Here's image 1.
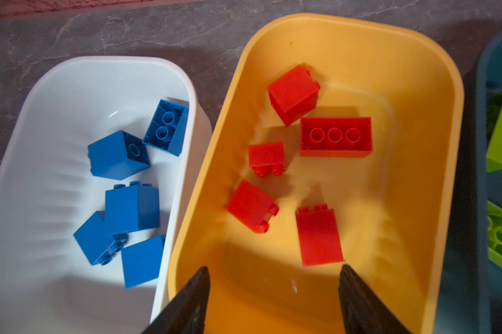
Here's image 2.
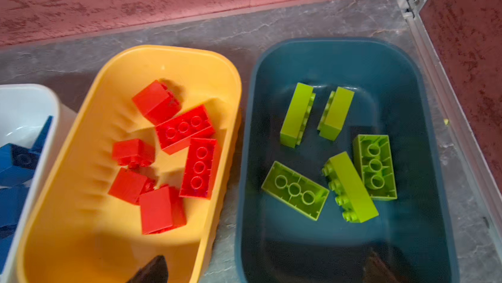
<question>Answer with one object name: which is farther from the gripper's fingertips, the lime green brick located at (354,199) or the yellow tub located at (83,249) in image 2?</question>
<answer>The yellow tub.</answer>
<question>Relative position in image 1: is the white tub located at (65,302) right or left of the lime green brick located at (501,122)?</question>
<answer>Left.</answer>
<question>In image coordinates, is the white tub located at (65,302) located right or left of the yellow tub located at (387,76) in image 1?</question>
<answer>Left.</answer>
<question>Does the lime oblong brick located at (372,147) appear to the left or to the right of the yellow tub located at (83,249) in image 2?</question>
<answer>Right.</answer>
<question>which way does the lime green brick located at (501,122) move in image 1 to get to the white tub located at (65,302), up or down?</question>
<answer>Down.</answer>
